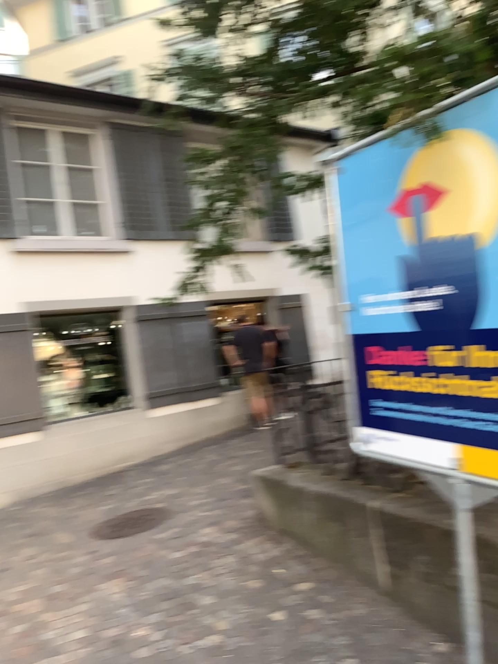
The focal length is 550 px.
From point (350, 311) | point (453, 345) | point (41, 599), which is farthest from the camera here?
point (41, 599)

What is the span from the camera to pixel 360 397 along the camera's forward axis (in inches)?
91.8

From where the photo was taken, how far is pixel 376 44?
11.2 ft

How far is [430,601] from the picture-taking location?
2.84 metres

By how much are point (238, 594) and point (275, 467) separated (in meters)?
1.41

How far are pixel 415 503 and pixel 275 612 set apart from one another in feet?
3.28

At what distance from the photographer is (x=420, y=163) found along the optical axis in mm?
1941

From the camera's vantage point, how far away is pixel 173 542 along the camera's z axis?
425 centimetres

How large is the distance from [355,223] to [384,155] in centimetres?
28

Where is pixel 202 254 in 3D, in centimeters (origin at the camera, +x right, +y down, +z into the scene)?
(-29, -46, 334)

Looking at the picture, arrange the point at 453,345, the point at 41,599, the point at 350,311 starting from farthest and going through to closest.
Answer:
the point at 41,599, the point at 350,311, the point at 453,345

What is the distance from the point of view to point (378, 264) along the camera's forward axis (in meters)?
2.16

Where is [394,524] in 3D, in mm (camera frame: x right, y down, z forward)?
(782, 1051, 3008)

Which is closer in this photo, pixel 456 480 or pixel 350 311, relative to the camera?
pixel 456 480

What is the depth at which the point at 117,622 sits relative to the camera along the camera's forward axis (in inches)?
126

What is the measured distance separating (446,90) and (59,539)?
14.8 feet

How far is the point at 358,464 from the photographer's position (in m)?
3.78

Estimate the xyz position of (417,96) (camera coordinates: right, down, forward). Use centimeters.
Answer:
(52, -73, 173)

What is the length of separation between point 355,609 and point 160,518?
222 cm

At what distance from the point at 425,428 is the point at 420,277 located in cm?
55

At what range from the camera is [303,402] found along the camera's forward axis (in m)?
4.18

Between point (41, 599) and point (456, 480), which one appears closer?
point (456, 480)
